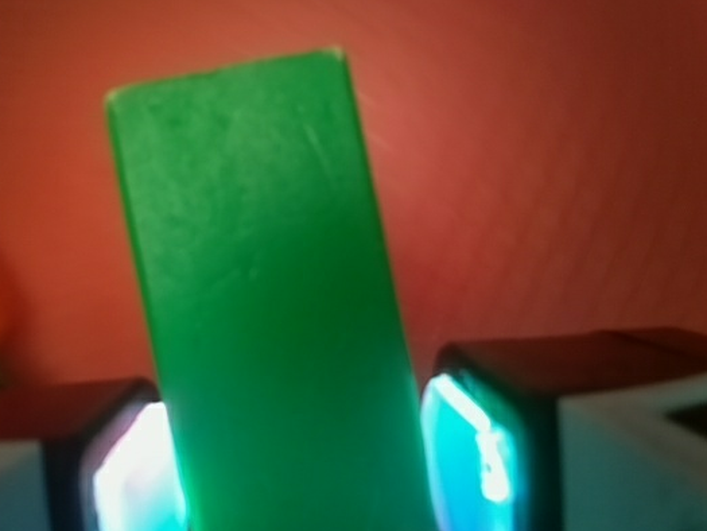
what's the real distance the spot at [125, 62] to the spot at [372, 51]
[centimeters] Number only. 6.3
What's the range from the camera to the spot at [41, 333], in centimeters? Number only. 11.4
What's the depth of the spot at [566, 116] in this frame, in centimeters? Number only. 11.4
i need the depth for the spot at [372, 51]
[centimeters] Number only. 10.9
